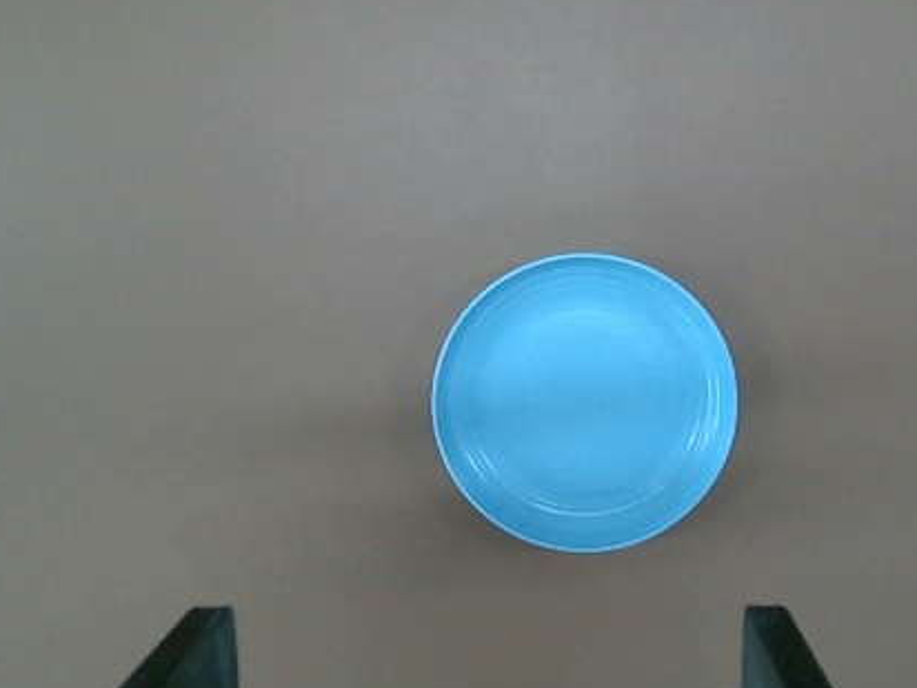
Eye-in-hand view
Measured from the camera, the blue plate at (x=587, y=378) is 58 centimeters away.
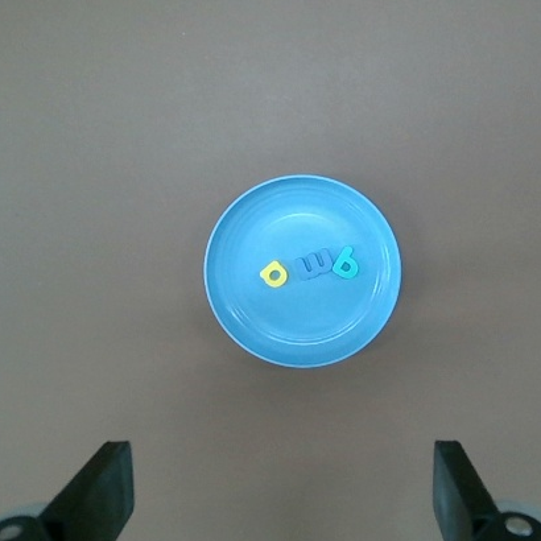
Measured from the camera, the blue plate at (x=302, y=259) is 53 centimeters away.
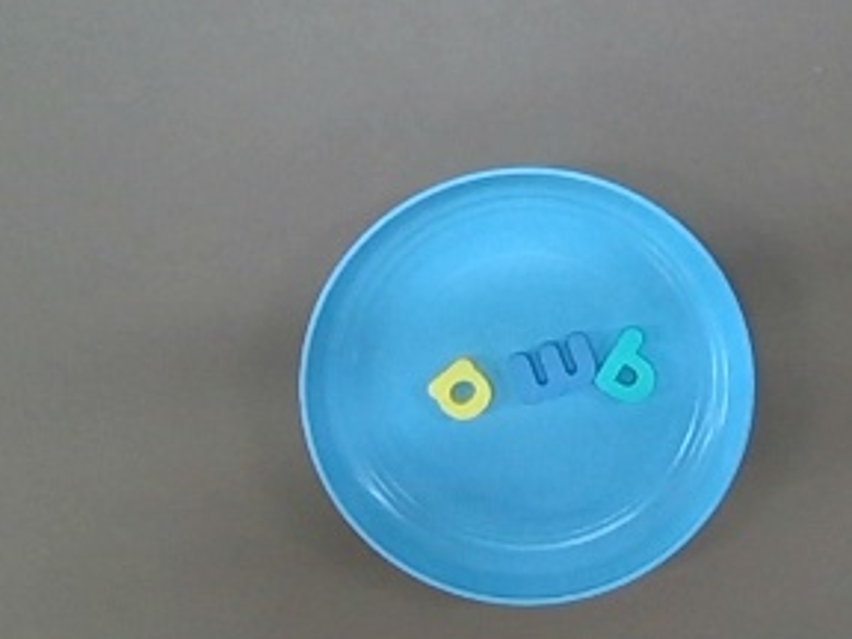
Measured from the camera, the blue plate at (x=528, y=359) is 52 centimeters away.
